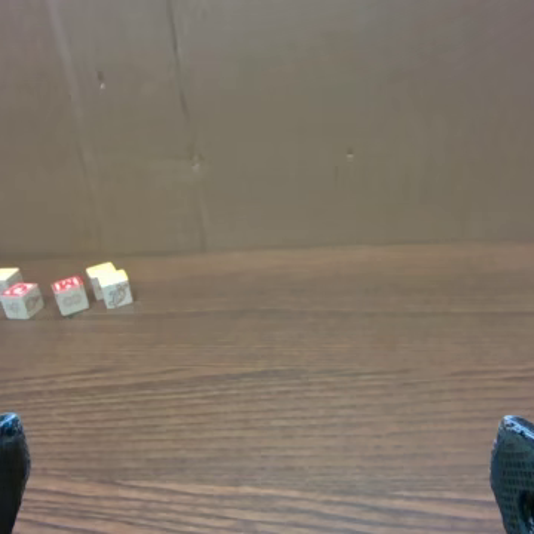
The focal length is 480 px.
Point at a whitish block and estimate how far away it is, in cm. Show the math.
Pixel: (21, 301)
Endpoints: (2, 301), (42, 301)
Size in the image = 42 - 2 = 40 px
Physical size ≈ 4.2 cm
Distance from the camera = focal length × physical size / size in the image = 480 × 4.2 / 40 = 50.4 cm
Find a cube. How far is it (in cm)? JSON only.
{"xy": [68, 288], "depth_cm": 52.3}
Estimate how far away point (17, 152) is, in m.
0.633
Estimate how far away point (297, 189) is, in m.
0.597
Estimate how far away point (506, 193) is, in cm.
56.0
